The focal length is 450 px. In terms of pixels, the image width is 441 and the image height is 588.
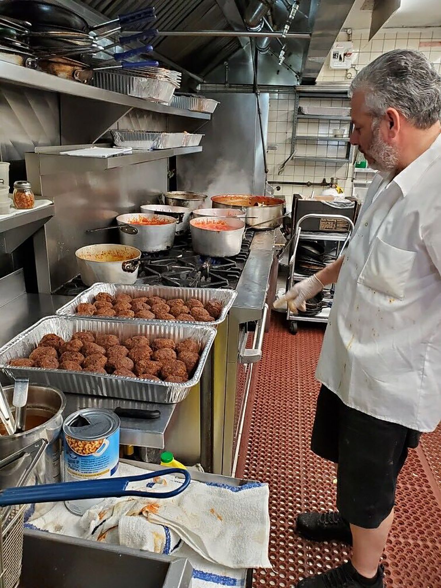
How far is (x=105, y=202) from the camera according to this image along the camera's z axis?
241 cm

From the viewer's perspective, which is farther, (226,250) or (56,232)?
(226,250)

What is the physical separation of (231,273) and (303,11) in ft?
8.25

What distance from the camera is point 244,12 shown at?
9.89ft

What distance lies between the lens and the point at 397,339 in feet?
4.08

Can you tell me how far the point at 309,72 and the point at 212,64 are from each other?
1.00 metres

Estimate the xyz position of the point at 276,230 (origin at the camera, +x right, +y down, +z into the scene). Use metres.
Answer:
(0.40, -0.45, 3.14)

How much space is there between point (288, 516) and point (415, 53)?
1784 millimetres

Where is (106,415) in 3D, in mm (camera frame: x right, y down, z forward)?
(-257, 275, 1007)

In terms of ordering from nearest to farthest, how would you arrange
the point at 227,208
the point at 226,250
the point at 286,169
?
the point at 226,250, the point at 227,208, the point at 286,169

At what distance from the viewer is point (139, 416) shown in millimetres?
1072

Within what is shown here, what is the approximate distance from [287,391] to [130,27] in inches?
90.1

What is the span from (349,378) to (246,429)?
4.25ft

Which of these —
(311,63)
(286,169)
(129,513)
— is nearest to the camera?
(129,513)

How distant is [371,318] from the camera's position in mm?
1275

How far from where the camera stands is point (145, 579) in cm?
75

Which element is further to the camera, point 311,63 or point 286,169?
point 286,169

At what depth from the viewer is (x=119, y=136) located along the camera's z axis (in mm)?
2221

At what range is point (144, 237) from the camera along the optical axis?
2.29m

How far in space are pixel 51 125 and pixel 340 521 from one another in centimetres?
202

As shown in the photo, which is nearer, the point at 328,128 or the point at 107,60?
the point at 107,60

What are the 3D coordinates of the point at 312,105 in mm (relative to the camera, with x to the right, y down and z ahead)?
(1062, -2182, 5145)

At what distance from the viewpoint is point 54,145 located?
6.23ft
